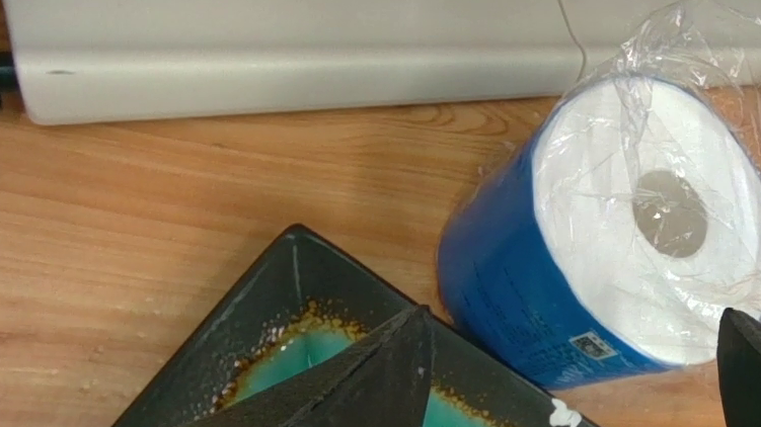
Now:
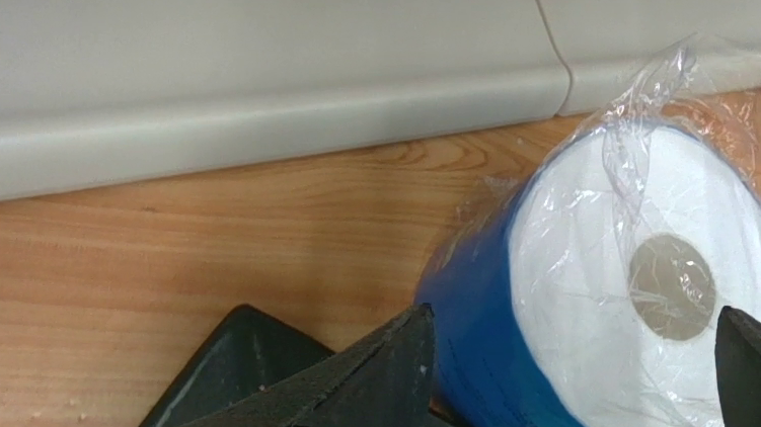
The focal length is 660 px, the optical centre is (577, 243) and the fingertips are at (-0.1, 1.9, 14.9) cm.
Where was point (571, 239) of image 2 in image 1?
[585, 157]
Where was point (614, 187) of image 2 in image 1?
[622, 121]
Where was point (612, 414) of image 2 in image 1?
[617, 299]
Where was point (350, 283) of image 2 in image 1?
[385, 223]
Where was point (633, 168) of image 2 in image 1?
[637, 110]
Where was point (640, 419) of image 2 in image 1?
[641, 304]
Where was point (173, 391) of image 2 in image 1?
[228, 300]
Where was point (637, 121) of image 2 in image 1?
[641, 72]
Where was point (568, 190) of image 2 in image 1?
[584, 118]
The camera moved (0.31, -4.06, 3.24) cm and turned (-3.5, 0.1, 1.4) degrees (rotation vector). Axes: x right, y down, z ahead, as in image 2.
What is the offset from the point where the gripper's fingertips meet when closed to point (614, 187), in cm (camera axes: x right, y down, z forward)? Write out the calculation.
Same point in image 1: (622, 121)
Lens distortion: small
Corrected for the turn = (622, 121) rotated by (3.5, -0.1, -1.4) degrees = (618, 78)
Shift in y = 78 - 187 = -109 px
Pixels from centre = 78 - 243 = -165 px
Depth = (focal length * move down - pixels from centre * move ahead) / shift = (660 * (-4.06) - (-165) * 3.24) / (-109) = (-2679.6 - (-534.6)) / (-109) = -2145 / (-109) = 19.7 cm
Right of the camera = (x - centre x) * depth / focal length = (614 - 577) * 19.7 / 660 = 1.1 cm
Down from the camera = (y - centre y) * depth / focal length = (187 - 243) * 19.7 / 660 = -1.7 cm
From the fingertips = (right, down, depth) - fingertips = (1.1, -1.7, 19.7) - (-0.1, 1.9, 14.9) = (1.2, -3.6, 4.8) cm
Is that point where the fingertips would close? no
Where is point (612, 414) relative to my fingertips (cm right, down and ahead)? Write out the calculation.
Same point in image 1: (617, 299)
Lens distortion: small
Corrected for the turn = (617, 299) rotated by (3.5, -0.1, -1.4) degrees = (617, 258)
Shift in y = 258 - 414 = -156 px
Pixels from centre = 258 - 243 = 15 px
Depth = (focal length * move down - pixels from centre * move ahead) / shift = (660 * (-4.06) - 15 * 3.24) / (-156) = (-2679.6 - 48.6) / (-156) = -2728.2 / (-156) = 17.5 cm
Right of the camera = (x - centre x) * depth / focal length = (612 - 577) * 17.5 / 660 = 0.9 cm
Down from the camera = (y - centre y) * depth / focal length = (414 - 243) * 17.5 / 660 = 4.5 cm
From the fingertips = (right, down, depth) - fingertips = (0.9, 4.5, 17.5) - (-0.1, 1.9, 14.9) = (1.0, 2.6, 2.6) cm
Is that point where the fingertips would close? no
